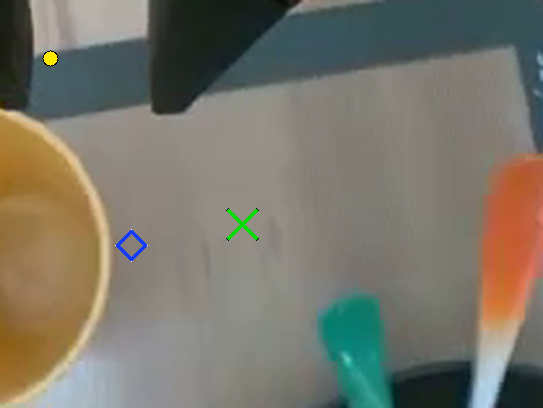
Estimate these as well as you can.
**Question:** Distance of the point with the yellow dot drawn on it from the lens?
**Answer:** approximately 31.1 cm

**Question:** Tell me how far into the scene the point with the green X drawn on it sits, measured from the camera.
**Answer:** approximately 31.2 cm

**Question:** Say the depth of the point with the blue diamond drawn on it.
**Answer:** approximately 30.8 cm

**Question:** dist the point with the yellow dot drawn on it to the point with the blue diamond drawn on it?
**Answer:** approximately 7.7 cm

